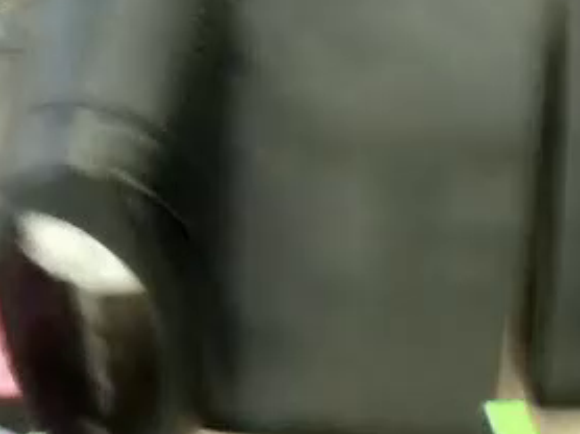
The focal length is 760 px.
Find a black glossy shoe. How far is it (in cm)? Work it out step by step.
Location: (82, 115)
Endpoints: (11, 136), (199, 146)
Span in pixels = sqrt((199 - 11)**2 + (146 - 136)**2) = 188 px
Physical span ~ 6.2 cm
Depth = focal length * physical span / span in pixels = 760 * 6.2 / 188 = 25.1 cm
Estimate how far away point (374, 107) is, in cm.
28.8
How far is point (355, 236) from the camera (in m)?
0.30
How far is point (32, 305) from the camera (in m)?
0.26
